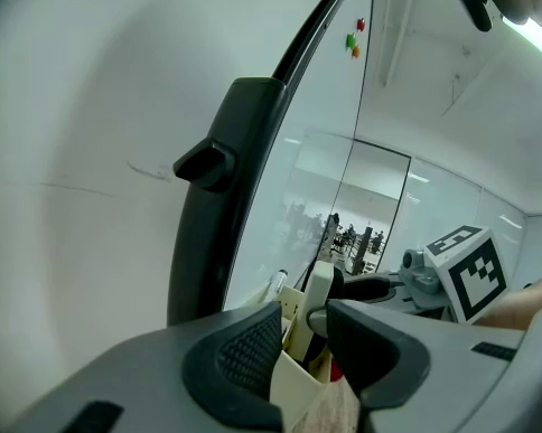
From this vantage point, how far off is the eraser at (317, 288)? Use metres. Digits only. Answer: 0.15
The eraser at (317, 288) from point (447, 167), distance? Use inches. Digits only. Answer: 105
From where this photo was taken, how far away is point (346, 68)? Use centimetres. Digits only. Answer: 24
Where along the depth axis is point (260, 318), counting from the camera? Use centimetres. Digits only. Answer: 8
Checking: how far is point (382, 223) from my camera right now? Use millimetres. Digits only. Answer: 2523
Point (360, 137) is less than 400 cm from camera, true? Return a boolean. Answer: True
